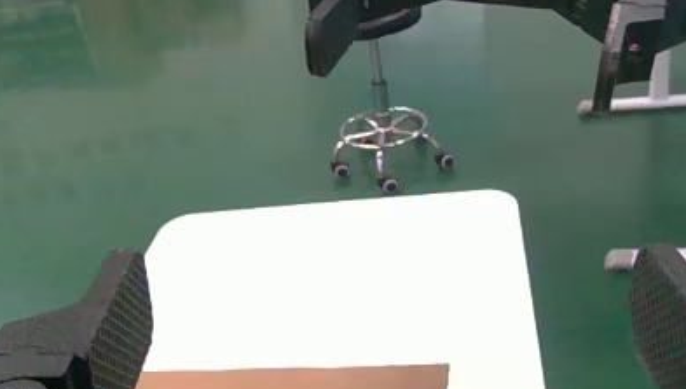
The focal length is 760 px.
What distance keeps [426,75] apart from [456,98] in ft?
0.809

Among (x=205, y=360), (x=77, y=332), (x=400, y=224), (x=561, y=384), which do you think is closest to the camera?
(x=77, y=332)

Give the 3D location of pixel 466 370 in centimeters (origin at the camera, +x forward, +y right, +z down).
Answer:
(85.4, 14.0, 20.0)

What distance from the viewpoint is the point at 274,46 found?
12.694ft

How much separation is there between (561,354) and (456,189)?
76.3 cm

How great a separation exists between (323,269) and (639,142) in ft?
5.707

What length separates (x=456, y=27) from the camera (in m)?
3.567

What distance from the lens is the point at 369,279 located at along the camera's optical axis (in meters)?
1.040

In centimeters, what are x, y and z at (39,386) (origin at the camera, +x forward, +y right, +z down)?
(10.7, -4.4, 2.8)

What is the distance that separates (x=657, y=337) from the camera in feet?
0.471

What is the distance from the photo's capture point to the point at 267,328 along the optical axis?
97.8cm

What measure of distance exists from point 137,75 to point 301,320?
3.082 meters

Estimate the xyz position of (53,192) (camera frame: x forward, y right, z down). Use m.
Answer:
(2.905, -1.110, -0.005)

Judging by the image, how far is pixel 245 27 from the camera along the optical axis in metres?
4.175

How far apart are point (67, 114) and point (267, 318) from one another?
9.365 feet

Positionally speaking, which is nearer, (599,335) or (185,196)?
(599,335)

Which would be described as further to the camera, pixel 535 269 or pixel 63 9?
pixel 63 9

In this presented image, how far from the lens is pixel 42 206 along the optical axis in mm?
2831

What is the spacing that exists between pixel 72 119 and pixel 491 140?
1.957m

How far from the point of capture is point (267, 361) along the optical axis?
0.925 meters

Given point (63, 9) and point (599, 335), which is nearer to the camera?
point (599, 335)

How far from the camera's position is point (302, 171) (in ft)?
8.957

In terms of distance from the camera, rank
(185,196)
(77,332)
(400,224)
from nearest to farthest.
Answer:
(77,332) < (400,224) < (185,196)
